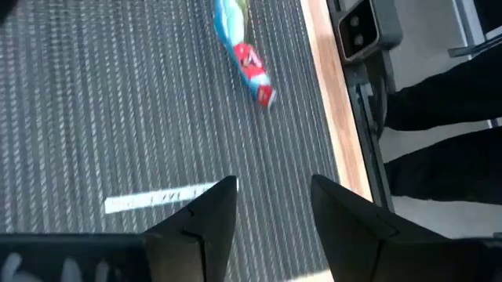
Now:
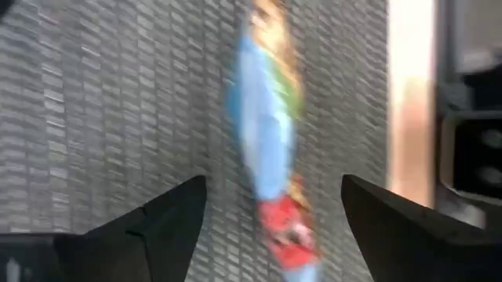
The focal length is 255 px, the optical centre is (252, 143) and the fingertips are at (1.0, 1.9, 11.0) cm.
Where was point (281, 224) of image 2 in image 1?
[243, 56]
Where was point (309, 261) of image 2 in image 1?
[261, 72]
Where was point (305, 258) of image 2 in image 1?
[258, 71]
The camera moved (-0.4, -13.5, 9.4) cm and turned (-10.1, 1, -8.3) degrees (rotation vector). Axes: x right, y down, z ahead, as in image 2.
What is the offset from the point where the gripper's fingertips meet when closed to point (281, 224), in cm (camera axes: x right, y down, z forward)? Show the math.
In image 1: (243, 56)
Lens distortion: small
Corrected for the turn = (243, 56) rotated by (10.1, -1, 8.3) degrees = (255, 1)
Disparity in y = 1 - 224 = -223 px
Pixels from centre = 1 - 143 = -142 px
Depth = (focal length * move down - pixels from centre * move ahead) / disparity = (255 * (-13.5) - (-142) * 9.4) / (-223) = (-3442.5 - (-1334.8)) / (-223) = -2107.7 / (-223) = 9.5 cm
Right of the camera = (x - centre x) * depth / focal length = (281 - 252) * 9.5 / 255 = 1.1 cm
Down from the camera = (y - centre y) * depth / focal length = (224 - 143) * 9.5 / 255 = 3.0 cm
From the fingertips = (right, down, depth) - fingertips = (1.1, 3.0, 9.5) - (1.0, 1.9, 11.0) = (0.1, 1.1, -1.5) cm
Between the fingers? yes
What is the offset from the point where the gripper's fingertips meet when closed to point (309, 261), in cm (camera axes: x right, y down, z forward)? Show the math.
In image 1: (261, 72)
Lens distortion: small
Corrected for the turn = (261, 72) rotated by (10.1, -1, 8.3) degrees = (271, 23)
Disparity in y = 23 - 261 = -238 px
Pixels from centre = 23 - 143 = -120 px
Depth = (focal length * move down - pixels from centre * move ahead) / disparity = (255 * (-13.5) - (-120) * 9.4) / (-238) = (-3442.5 - (-1128)) / (-238) = -2314.5 / (-238) = 9.7 cm
Right of the camera = (x - centre x) * depth / focal length = (309 - 252) * 9.7 / 255 = 2.2 cm
Down from the camera = (y - centre y) * depth / focal length = (261 - 143) * 9.7 / 255 = 4.5 cm
From the fingertips = (right, down, depth) - fingertips = (2.2, 4.5, 9.7) - (1.0, 1.9, 11.0) = (1.2, 2.6, -1.3) cm
Between the fingers? no
